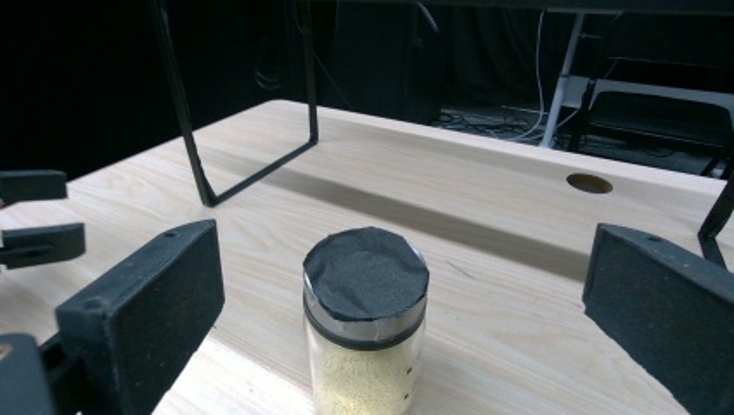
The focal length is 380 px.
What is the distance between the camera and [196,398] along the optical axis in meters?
0.23

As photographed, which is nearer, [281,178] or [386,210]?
[386,210]

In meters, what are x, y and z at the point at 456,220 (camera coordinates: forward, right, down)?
(0.380, 0.091, 0.014)

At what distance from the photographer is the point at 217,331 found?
0.874 feet

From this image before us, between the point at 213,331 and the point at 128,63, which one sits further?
the point at 128,63

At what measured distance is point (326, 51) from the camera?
5.805ft

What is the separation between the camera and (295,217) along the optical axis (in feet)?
1.27

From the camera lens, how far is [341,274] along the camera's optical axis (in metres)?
0.16

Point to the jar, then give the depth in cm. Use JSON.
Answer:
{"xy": [364, 332], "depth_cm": 14.6}

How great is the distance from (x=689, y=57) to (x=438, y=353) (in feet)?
4.17

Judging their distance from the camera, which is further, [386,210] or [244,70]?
[244,70]

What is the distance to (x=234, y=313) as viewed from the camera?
0.28 m

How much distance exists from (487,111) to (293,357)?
229.6 centimetres

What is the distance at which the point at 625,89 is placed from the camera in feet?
5.41

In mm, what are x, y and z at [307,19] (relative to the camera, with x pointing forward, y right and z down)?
(456, -72, -228)

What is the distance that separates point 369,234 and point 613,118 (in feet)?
4.42

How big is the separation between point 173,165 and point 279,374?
0.35 metres

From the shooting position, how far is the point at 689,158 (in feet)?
6.12
